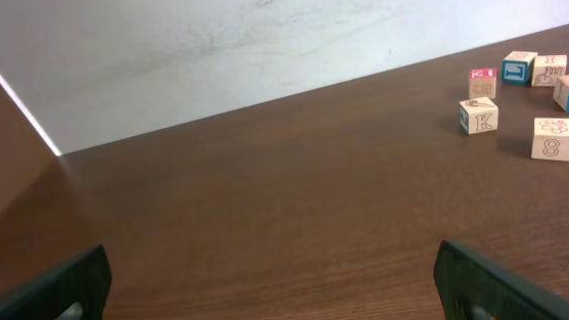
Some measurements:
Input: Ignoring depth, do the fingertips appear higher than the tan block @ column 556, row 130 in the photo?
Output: no
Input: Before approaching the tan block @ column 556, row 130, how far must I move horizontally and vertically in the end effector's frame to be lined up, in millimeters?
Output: 261 millimeters to the right; 51 millimeters down
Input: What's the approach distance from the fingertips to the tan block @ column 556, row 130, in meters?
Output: 0.209 meters
